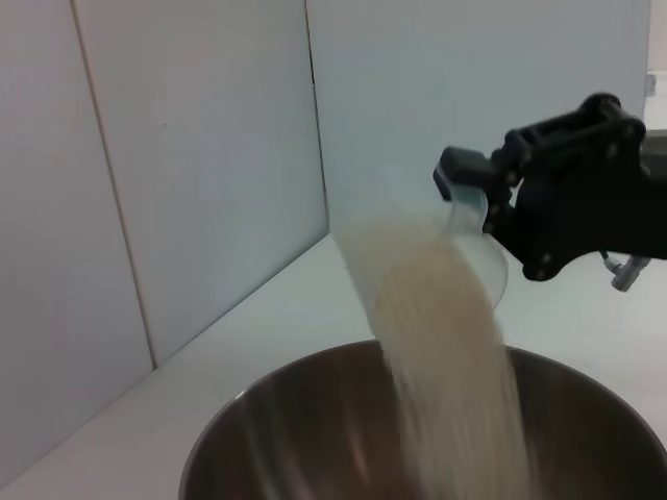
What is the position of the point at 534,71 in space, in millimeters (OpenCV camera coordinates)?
(235, -206, 726)

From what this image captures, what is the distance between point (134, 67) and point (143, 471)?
32.1cm

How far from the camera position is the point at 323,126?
2.822ft

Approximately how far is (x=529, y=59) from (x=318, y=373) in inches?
19.82

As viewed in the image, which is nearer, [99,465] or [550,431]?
[550,431]

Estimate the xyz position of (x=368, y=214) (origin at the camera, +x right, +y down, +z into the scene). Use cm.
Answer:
(5.8, -5.4, 88.3)

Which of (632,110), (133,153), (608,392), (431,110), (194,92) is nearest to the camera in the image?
(608,392)

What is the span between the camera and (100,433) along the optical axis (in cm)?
49.3

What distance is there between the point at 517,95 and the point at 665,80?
1.657 metres

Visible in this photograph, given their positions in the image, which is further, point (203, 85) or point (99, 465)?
point (203, 85)

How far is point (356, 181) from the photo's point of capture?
2.858 ft

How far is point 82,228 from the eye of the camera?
0.492 meters

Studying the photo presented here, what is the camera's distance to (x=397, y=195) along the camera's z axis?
0.854 metres

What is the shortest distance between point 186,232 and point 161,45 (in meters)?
0.170

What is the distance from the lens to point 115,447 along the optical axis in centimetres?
47.4

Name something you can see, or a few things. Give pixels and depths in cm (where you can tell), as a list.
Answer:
- rice (448, 355)
- bowl (314, 427): 38.2 cm
- cup (474, 234)

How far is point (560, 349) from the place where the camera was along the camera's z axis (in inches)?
21.15

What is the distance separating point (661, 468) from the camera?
0.893 feet
